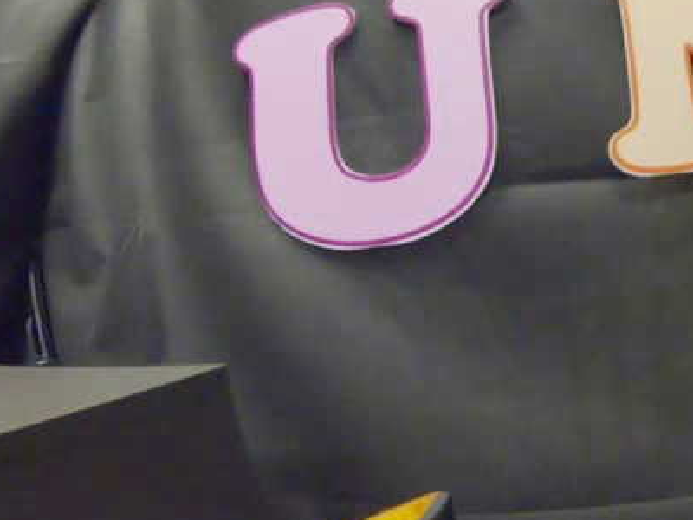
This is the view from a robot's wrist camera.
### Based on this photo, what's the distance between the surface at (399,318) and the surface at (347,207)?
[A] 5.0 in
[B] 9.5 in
A

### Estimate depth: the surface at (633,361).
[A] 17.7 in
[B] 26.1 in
A

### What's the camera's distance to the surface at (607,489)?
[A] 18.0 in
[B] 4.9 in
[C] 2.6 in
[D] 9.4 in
A

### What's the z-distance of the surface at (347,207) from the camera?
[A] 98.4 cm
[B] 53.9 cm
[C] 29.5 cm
B

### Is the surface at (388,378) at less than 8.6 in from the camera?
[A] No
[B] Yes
A

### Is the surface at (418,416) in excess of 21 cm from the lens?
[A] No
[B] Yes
B

